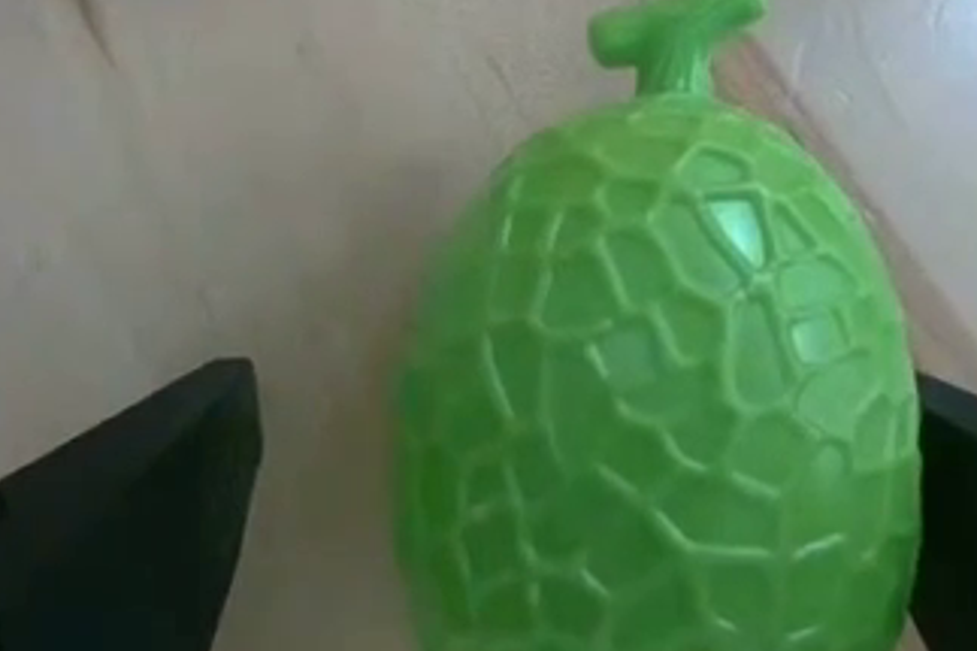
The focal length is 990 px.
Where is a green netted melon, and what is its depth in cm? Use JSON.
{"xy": [657, 446], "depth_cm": 7.4}
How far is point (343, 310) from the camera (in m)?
0.12
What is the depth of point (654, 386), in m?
0.07
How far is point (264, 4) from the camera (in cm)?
12.1
